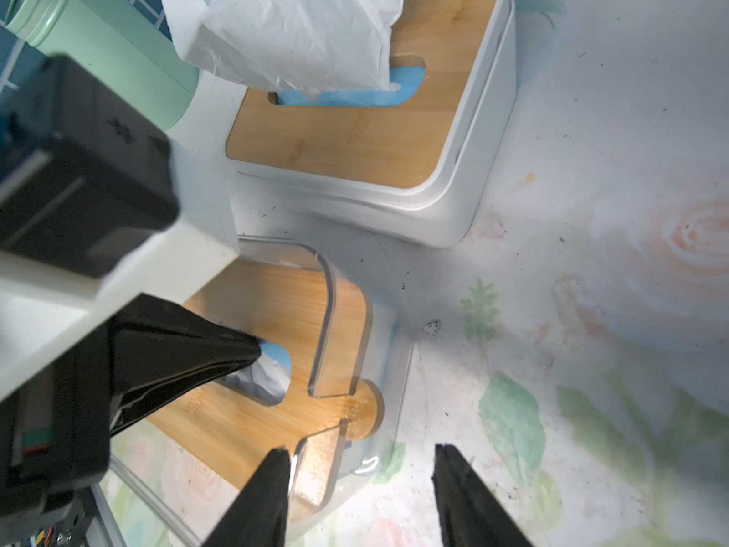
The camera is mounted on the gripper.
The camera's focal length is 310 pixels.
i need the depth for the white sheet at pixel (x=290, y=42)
Approx. 159 millimeters.
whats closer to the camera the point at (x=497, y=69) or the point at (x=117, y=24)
The point at (x=497, y=69).
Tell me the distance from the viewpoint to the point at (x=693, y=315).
Approx. 151 millimeters.
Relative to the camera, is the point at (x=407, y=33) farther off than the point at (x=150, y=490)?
No.
